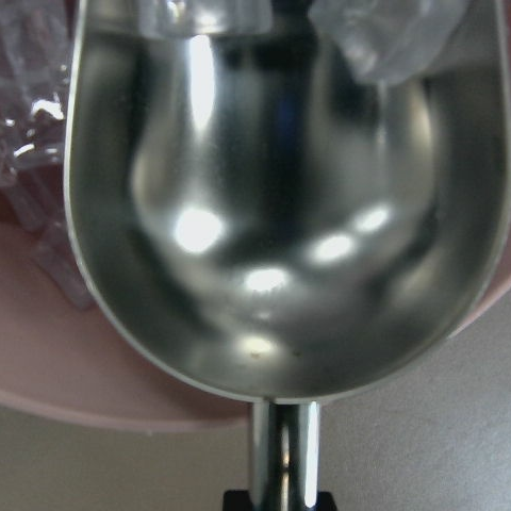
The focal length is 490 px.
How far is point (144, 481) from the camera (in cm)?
25.6
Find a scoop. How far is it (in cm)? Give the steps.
Pixel: (289, 226)
Endpoints: (77, 255), (497, 255)
Size in pixels = 497 - 77 = 420 px
True size ~ 9.6 cm
Distance from the camera = focal length * true size / size in pixels = 490 * 9.6 / 420 = 11.2 cm
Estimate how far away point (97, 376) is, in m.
0.132
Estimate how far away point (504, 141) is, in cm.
11.4
